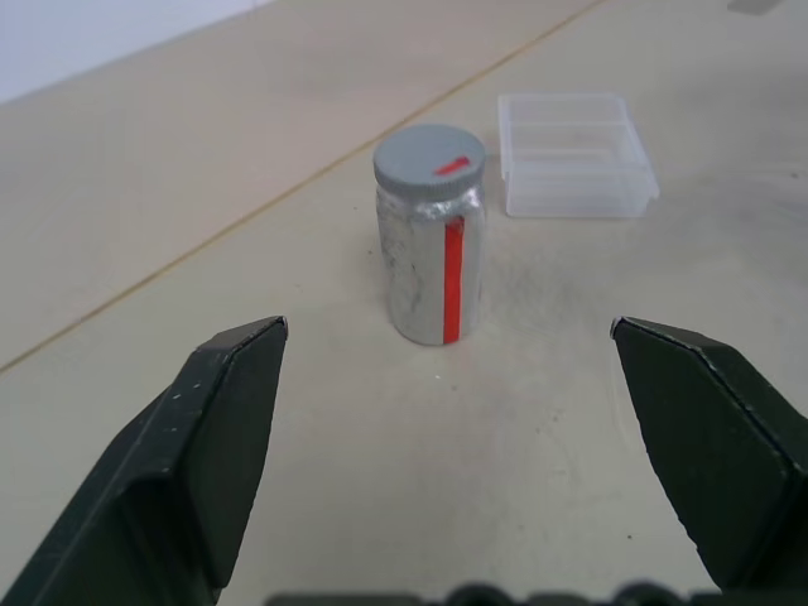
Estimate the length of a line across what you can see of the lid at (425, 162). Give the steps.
Actual span ≈ 4.9 cm
Edges: (374, 162), (484, 162)
Span in pixels = 484 - 374 = 110 px
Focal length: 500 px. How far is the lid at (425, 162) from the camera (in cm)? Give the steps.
Depth = focal length * actual span / span in pixels = 500 * 4.9 / 110 = 22.3 cm
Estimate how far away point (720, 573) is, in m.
0.071
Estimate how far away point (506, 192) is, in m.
0.349
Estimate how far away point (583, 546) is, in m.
0.205
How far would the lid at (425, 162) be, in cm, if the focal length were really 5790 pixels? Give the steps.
Depth = focal length * actual span / span in pixels = 5790 * 4.9 / 110 = 257.9 cm
